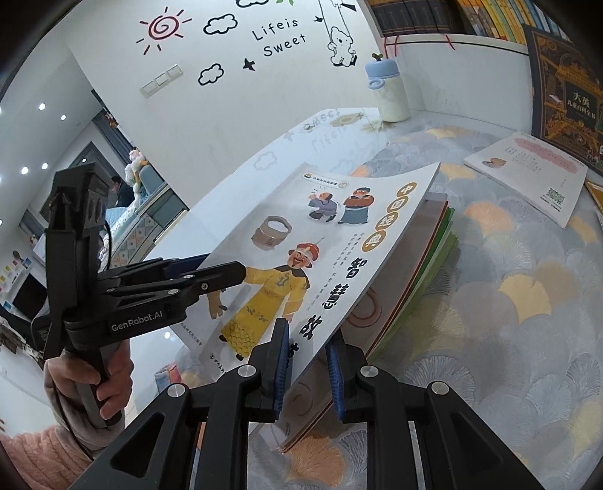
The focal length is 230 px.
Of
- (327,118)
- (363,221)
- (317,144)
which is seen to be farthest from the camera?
(327,118)

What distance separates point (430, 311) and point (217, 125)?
1.444 metres

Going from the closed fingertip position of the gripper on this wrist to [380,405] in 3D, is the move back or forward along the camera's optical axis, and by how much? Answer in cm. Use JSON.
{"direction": "back", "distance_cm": 6.8}

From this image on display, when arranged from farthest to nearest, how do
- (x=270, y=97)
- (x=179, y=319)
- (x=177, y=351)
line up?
1. (x=270, y=97)
2. (x=177, y=351)
3. (x=179, y=319)

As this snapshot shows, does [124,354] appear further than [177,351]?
No

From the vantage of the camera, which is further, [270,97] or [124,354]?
[270,97]

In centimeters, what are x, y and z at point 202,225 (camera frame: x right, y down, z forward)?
(-19.8, -8.2, 41.9)

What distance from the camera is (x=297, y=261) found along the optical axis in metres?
0.182

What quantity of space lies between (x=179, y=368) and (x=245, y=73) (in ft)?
5.176

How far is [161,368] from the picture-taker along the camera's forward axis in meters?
0.232

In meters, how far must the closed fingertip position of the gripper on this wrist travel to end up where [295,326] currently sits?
0.007

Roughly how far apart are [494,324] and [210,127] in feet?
4.858

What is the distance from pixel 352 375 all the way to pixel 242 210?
0.351m

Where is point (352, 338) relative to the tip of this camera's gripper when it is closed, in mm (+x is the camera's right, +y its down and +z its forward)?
(28, 5, 1)

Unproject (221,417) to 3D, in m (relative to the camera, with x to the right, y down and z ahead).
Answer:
(-0.025, 0.044, 0.055)

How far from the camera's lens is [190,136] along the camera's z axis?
1067 millimetres

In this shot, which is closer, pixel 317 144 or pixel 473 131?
pixel 473 131

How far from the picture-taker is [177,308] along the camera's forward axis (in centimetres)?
12.0

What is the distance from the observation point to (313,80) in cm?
132.0

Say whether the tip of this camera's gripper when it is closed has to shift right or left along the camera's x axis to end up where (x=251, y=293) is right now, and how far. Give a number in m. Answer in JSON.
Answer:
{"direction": "left", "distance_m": 0.043}

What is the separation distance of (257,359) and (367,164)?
0.982 ft

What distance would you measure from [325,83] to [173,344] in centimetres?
192.5

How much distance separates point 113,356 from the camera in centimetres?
12.6

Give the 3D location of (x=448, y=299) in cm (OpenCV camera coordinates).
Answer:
(11.2, 2.5, 15.5)

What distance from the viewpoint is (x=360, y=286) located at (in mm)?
122

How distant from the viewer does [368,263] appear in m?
0.131

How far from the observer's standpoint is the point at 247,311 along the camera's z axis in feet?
0.575
